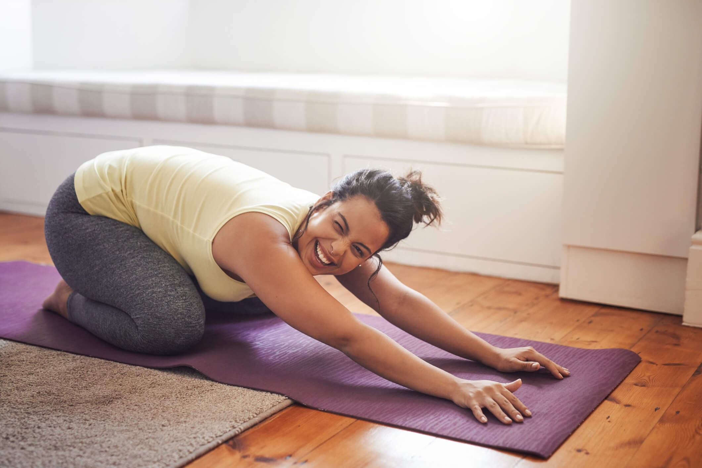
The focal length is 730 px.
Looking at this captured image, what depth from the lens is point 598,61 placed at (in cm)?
180

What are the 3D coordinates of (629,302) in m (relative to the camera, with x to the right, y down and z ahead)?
(0.73, 0.18, 1.90)

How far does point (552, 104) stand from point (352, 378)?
107cm

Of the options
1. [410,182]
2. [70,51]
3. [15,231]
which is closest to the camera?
[410,182]

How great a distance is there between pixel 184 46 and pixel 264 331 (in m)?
2.41

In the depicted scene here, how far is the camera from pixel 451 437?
3.79ft

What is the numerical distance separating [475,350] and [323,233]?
401 millimetres

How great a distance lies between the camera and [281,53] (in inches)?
135

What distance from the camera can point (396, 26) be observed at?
10.2 feet

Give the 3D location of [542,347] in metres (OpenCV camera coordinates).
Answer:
(0.42, 0.25, 1.59)

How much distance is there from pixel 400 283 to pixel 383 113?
0.89 meters

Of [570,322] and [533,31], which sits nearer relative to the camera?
[570,322]

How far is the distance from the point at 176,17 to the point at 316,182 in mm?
1684

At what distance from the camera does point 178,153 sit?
1603 mm

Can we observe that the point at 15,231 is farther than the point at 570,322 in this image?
Yes

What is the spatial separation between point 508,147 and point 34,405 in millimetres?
1423

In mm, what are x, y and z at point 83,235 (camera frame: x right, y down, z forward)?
(-572, 4, 1551)

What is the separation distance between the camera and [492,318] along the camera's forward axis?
5.96 feet

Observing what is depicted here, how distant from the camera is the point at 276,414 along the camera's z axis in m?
1.25

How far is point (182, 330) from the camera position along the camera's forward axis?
1.46 metres

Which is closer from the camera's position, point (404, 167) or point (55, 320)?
point (55, 320)

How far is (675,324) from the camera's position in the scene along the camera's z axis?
179cm

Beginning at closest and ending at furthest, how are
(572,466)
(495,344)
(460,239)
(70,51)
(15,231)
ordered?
(572,466), (495,344), (460,239), (15,231), (70,51)
